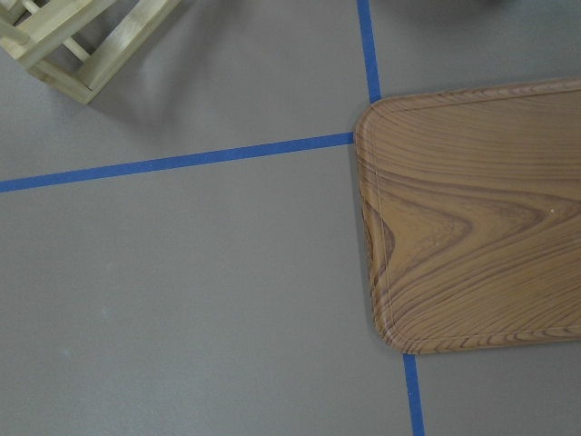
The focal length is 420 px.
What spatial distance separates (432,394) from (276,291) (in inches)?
6.29

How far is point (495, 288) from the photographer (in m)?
0.346

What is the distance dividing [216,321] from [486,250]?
0.773ft

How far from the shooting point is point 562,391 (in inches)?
13.95

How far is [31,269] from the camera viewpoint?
38.1cm

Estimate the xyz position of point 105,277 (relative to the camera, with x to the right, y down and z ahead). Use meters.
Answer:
(-0.165, 0.051, 0.377)

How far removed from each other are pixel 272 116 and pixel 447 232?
0.582ft

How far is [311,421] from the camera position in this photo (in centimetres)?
36.6

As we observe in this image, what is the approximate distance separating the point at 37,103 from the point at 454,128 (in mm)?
366

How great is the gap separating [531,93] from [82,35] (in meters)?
0.390

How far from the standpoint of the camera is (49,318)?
0.380m

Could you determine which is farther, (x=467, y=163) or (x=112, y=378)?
(x=112, y=378)

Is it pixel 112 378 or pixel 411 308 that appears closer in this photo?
pixel 411 308

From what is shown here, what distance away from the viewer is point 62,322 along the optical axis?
379 millimetres

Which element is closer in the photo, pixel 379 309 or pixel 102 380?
pixel 379 309

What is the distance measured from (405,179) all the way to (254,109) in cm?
14.3

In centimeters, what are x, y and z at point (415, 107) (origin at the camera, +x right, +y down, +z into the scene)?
(10.3, -9.4, 35.0)

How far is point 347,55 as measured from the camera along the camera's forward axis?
365 millimetres

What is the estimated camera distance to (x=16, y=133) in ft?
1.251

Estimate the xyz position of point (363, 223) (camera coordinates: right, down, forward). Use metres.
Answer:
(0.062, 0.003, 0.363)

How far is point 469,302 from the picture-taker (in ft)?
1.137
